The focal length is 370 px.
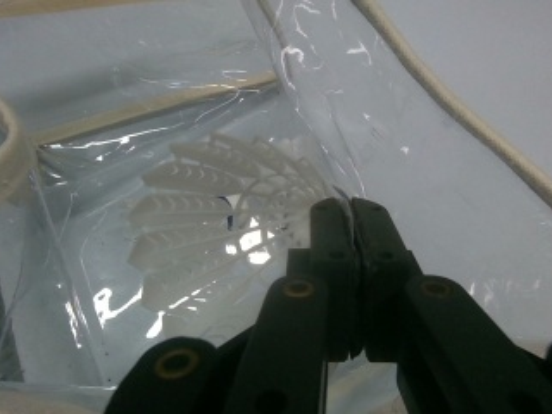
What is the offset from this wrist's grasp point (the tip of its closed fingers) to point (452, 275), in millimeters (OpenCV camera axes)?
(123, 49, 180)

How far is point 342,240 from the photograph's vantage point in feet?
0.293

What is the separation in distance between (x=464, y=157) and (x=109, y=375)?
32.4cm

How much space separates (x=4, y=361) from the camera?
0.231 meters

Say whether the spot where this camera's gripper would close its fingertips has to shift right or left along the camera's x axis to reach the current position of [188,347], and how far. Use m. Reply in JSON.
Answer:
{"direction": "left", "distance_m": 0.034}

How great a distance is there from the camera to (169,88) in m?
0.298

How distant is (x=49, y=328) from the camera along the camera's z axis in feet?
0.793

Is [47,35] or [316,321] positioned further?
[47,35]

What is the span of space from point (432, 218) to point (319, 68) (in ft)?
0.532

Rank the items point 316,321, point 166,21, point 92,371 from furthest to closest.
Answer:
1. point 166,21
2. point 92,371
3. point 316,321

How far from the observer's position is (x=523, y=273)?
0.302m

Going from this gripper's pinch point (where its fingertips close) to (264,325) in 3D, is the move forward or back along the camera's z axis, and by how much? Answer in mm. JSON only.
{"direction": "back", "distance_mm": 48}

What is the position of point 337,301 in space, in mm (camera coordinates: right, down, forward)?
(13, 20, 80)

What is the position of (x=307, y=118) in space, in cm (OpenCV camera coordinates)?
(2.7, -7.5, 31.2)

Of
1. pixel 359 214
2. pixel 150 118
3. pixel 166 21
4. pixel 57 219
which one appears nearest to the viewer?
pixel 359 214

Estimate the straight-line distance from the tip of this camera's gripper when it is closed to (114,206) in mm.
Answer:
207

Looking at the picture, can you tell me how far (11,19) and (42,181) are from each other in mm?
130

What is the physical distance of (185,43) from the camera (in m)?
0.312

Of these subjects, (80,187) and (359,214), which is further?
(80,187)

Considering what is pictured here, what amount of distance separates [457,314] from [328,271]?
2.8 centimetres

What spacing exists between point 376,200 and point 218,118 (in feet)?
0.469

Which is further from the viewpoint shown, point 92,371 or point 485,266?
point 485,266

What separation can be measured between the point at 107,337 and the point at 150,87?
0.183 meters

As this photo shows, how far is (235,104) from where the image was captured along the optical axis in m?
0.302

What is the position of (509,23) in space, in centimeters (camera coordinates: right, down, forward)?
(25.7, -20.2, 38.6)

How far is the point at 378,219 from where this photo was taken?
0.323 ft

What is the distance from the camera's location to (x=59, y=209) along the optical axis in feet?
0.867
